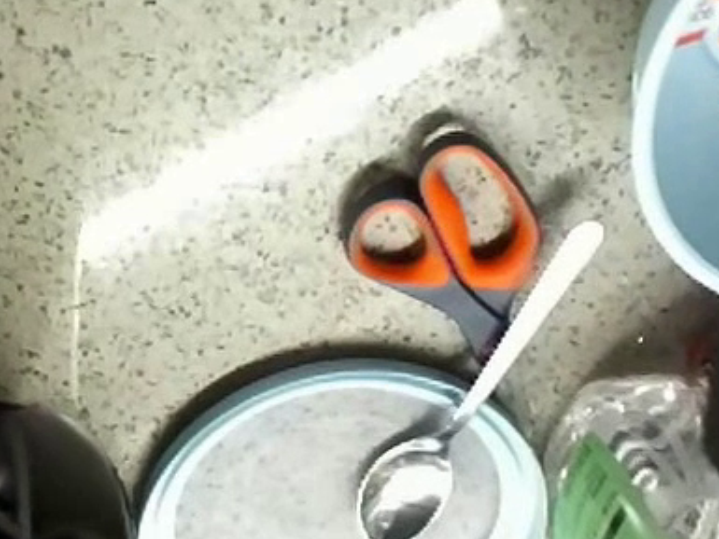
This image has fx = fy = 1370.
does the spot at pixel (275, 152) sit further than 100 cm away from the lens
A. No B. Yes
A

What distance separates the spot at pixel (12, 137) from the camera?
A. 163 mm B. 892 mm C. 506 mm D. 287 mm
C

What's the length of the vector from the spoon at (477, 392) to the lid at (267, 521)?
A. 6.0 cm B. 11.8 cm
B

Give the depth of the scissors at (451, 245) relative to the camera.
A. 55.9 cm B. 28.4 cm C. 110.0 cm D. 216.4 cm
A

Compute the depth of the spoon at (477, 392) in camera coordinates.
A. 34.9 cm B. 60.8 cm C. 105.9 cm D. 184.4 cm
B

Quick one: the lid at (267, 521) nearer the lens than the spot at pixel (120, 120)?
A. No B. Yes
A

